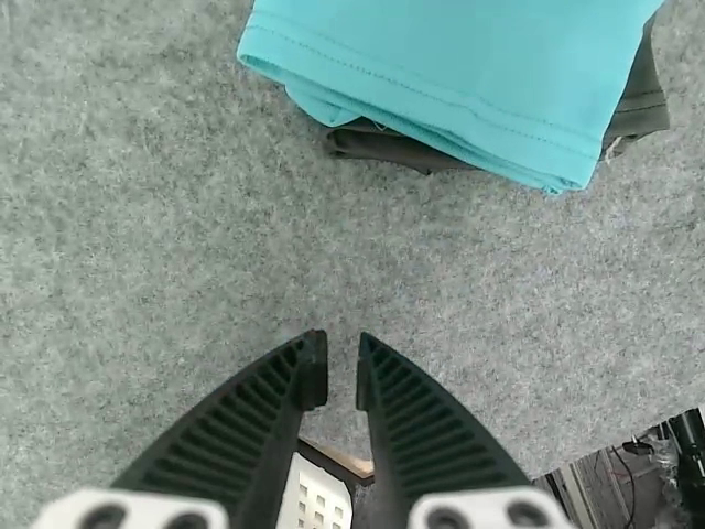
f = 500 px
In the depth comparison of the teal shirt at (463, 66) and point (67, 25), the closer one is the teal shirt at (463, 66).
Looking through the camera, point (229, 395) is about 10.5 cm away.
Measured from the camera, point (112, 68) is 21.9 cm away.
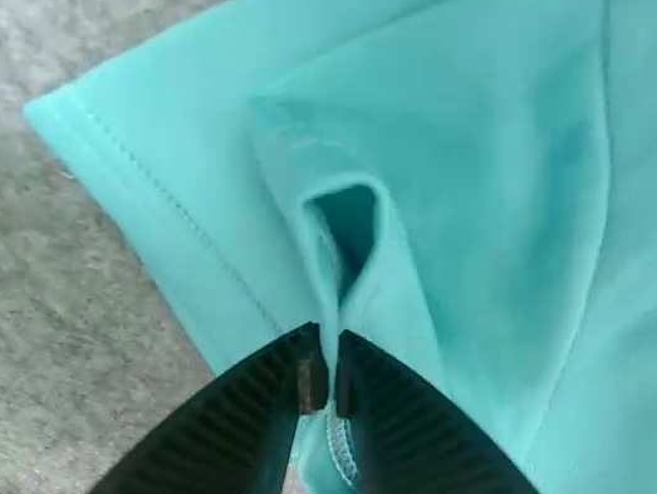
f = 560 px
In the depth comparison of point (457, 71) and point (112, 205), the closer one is point (457, 71).
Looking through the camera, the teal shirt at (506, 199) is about 12.5 cm away.
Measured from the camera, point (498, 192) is 12.4 cm away.
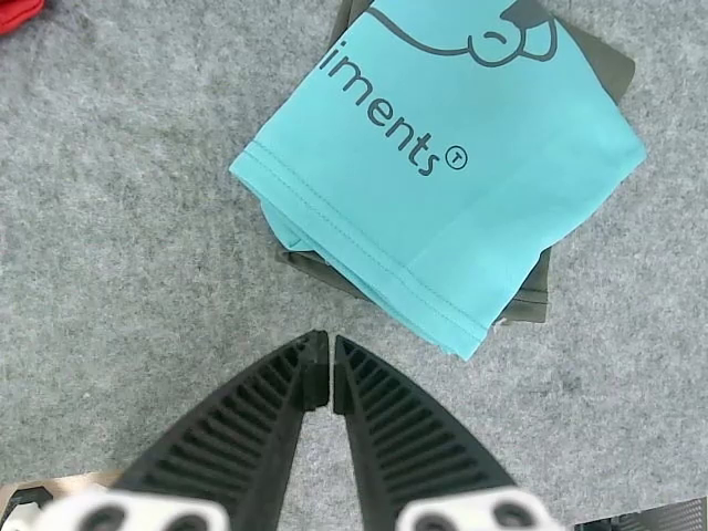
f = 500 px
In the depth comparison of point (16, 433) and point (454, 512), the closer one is point (454, 512).
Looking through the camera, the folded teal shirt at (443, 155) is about 24.3 cm away.
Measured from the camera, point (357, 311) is 28.4 cm away.
